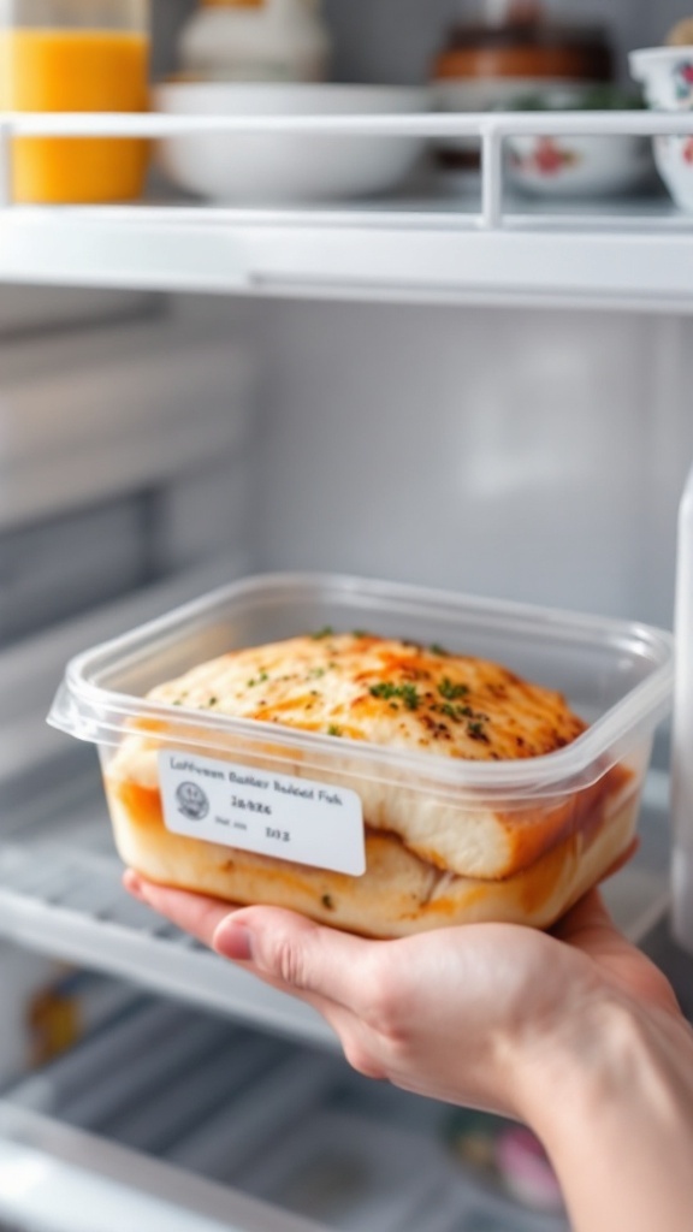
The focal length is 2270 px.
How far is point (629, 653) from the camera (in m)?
1.345
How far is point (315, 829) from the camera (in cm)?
115.3
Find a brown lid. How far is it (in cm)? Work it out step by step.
Pixel: (527, 49)
Edges: (443, 49), (610, 49)
Size in pixels = 610 - 443 = 167 px
True size ≈ 10.2 cm
Distance = focal length * true size / size in pixels = 2270 * 10.2 / 167 = 138.6 cm
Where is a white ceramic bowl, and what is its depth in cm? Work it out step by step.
Pixel: (285, 150)
Edges: (159, 143), (424, 141)
Size in pixels = sqrt((424 - 159)^2 + (143 - 141)^2) = 265 px
True size ≈ 15.3 cm
Distance = focal length * true size / size in pixels = 2270 * 15.3 / 265 = 131.1 cm
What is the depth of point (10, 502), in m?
1.459
